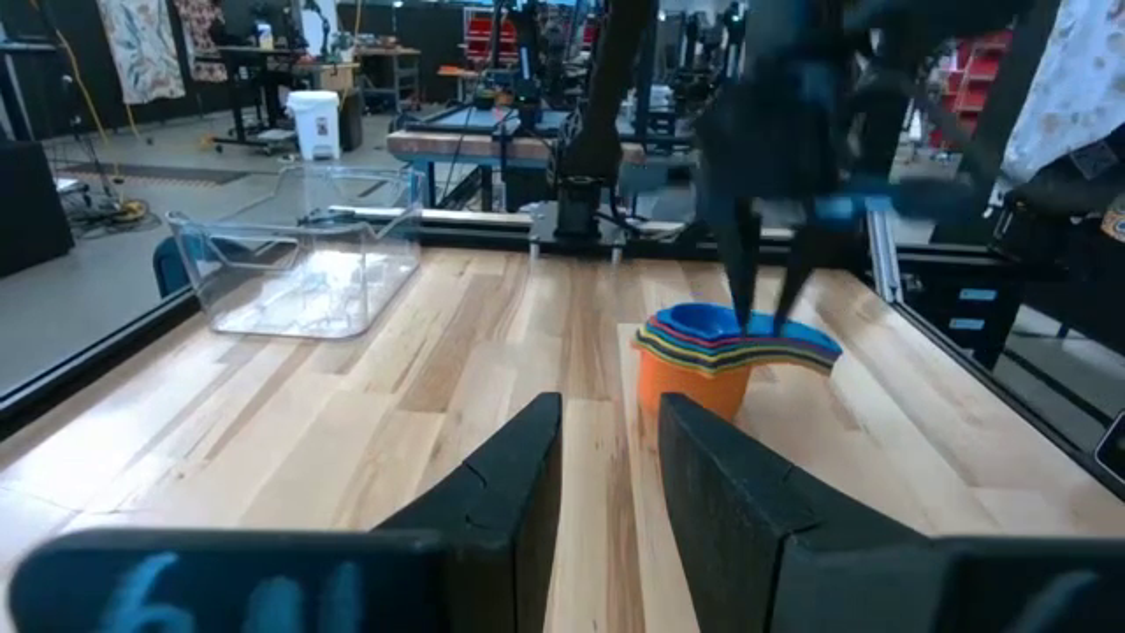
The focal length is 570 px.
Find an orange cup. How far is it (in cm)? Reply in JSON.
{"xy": [716, 389], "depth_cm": 38.6}
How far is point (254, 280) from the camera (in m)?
0.493
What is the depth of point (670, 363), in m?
0.385
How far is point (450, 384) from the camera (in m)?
0.454
